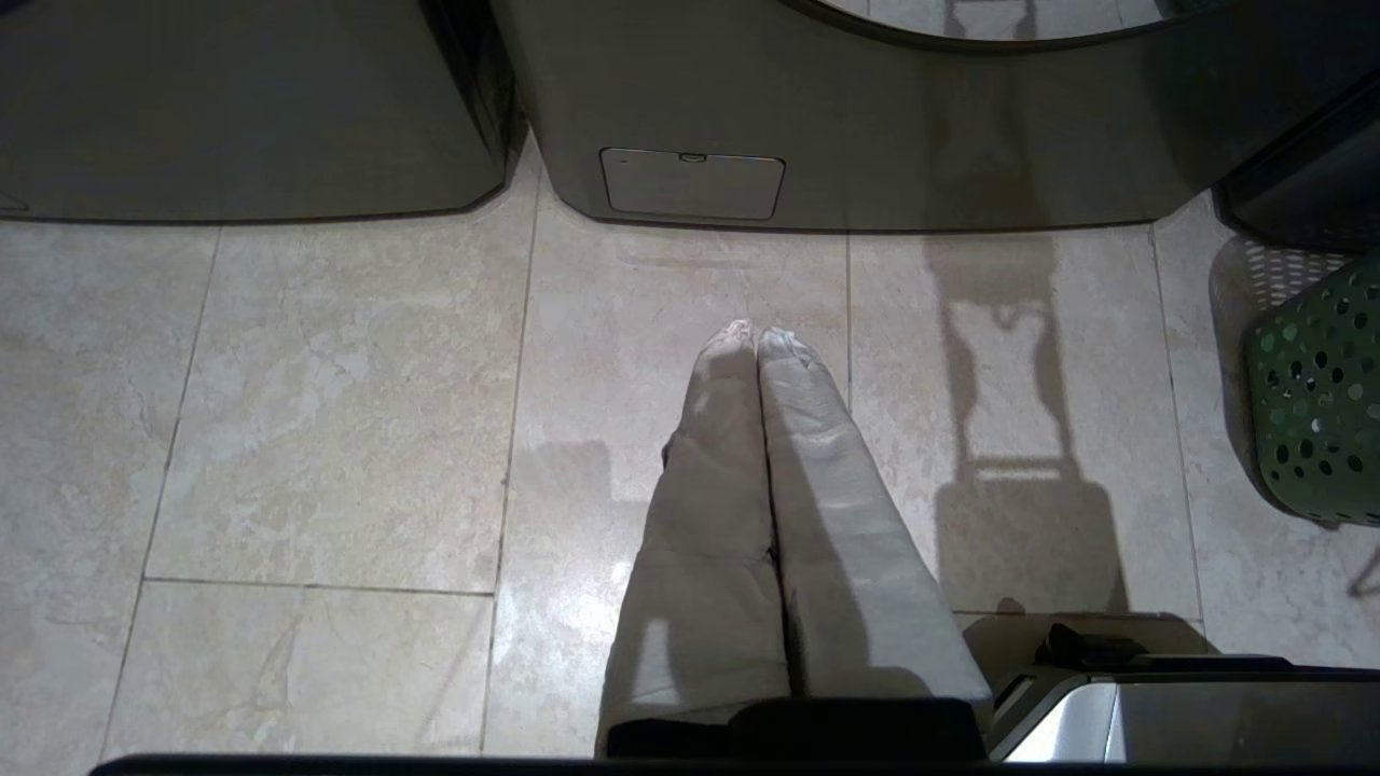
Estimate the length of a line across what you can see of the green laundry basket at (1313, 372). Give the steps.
True span ~ 20.9 cm
Endpoints: (1313, 286), (1313, 517)
Apparent span = 517 - 286 = 231 px
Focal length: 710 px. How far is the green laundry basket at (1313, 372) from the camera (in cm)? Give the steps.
Depth = focal length * true span / apparent span = 710 * 20.9 / 231 = 64.2 cm
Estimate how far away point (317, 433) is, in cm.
70.0
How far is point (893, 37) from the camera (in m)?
0.458
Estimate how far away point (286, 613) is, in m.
0.659
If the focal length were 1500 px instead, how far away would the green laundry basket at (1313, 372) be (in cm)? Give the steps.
Depth = focal length * true span / apparent span = 1500 * 20.9 / 231 = 135.7 cm
